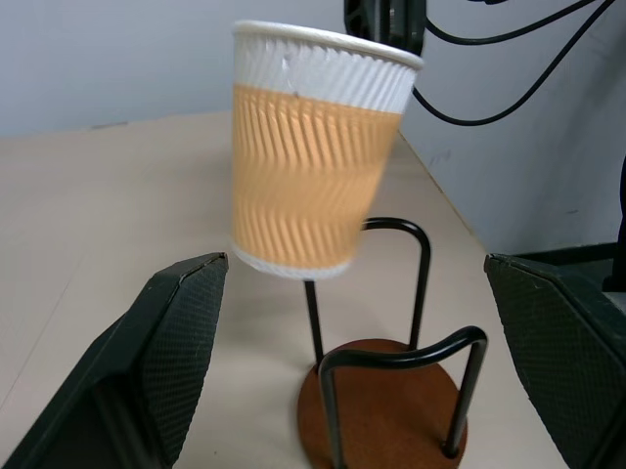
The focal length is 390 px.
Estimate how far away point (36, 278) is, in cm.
36.3
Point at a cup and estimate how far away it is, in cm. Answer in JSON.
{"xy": [320, 97], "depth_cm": 13.6}
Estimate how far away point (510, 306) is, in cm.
9.2
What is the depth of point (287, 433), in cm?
23.1
